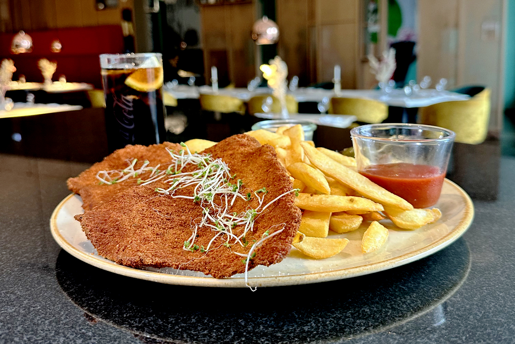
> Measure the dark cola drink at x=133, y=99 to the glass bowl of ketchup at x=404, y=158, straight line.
about 29.4 centimeters
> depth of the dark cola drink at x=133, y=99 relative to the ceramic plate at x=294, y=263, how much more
about 23.3 centimeters
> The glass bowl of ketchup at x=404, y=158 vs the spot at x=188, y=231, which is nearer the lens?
the spot at x=188, y=231
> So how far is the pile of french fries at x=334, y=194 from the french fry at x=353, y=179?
about 2.1 centimeters
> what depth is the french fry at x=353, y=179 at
about 58.0 centimeters
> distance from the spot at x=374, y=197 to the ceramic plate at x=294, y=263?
about 9.9 centimeters
